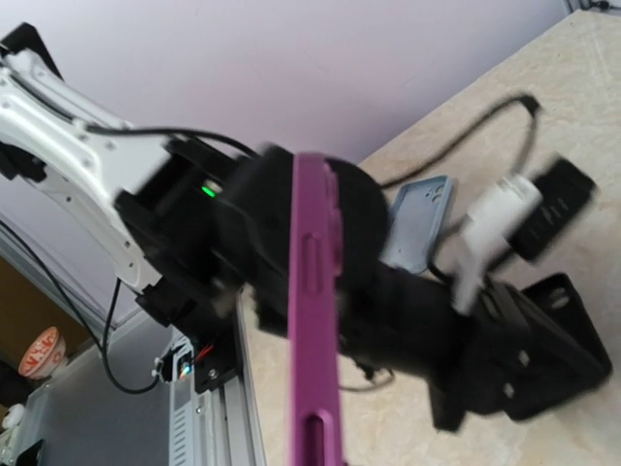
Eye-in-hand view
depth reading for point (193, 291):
26.5 centimeters
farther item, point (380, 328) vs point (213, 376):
Point (213, 376)
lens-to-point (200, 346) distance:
64.6 centimeters
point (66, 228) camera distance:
77.8 centimeters
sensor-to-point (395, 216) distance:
61.4 centimeters
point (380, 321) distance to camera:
23.9 centimeters
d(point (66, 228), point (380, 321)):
69.5 centimeters
